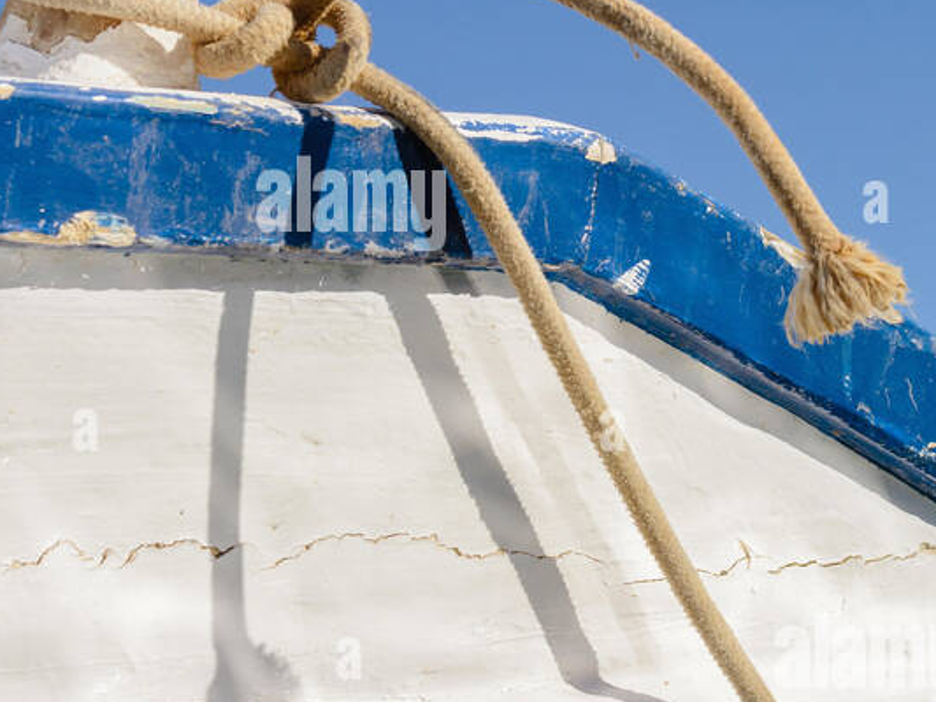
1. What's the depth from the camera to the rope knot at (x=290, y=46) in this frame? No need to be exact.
83 cm
